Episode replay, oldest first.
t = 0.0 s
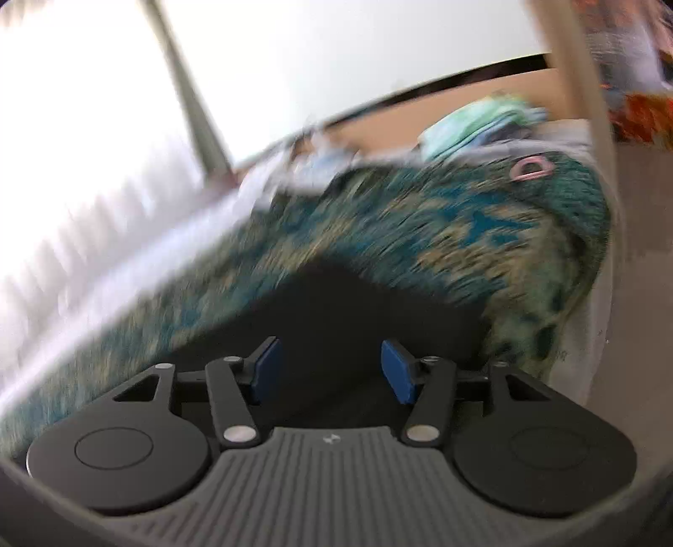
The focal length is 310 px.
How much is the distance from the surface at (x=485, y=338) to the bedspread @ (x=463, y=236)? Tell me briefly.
My estimate is 0.111m.
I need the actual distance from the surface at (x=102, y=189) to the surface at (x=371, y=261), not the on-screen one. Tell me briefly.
They're about 1.664m apart.
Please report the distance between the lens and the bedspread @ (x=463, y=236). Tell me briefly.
Roughly 0.223m from the viewpoint.
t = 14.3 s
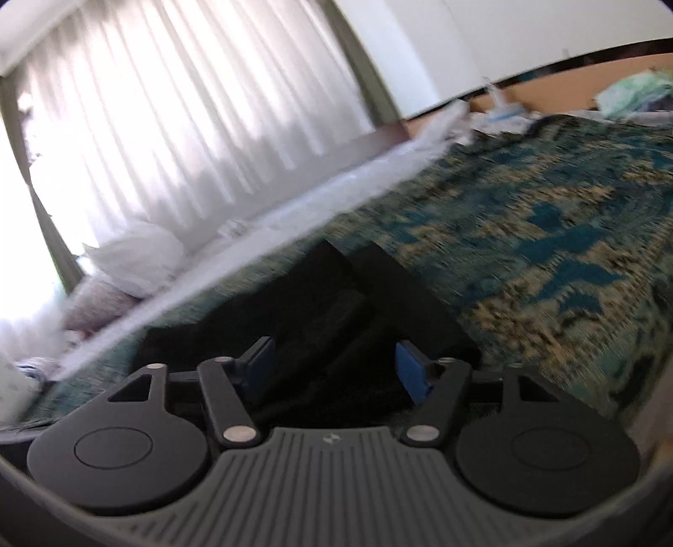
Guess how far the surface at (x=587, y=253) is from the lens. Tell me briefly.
It's 0.159m away.
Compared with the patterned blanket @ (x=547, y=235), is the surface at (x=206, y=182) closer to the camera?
No
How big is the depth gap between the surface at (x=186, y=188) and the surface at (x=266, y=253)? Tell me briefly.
I'd say 0.934m.
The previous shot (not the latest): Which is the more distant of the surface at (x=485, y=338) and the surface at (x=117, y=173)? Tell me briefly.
The surface at (x=117, y=173) is deeper.
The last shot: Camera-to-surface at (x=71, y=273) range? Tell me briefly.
The depth is 1.380m.
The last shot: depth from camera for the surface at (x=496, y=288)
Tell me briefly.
It's 0.191m away.
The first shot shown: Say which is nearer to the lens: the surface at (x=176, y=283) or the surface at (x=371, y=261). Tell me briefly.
The surface at (x=371, y=261) sits closer.
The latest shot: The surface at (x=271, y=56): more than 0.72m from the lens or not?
Yes
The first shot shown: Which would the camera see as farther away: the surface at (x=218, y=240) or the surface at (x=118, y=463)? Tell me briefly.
It's the surface at (x=218, y=240).
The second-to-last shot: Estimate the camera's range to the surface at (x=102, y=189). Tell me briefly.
About 1.286m.
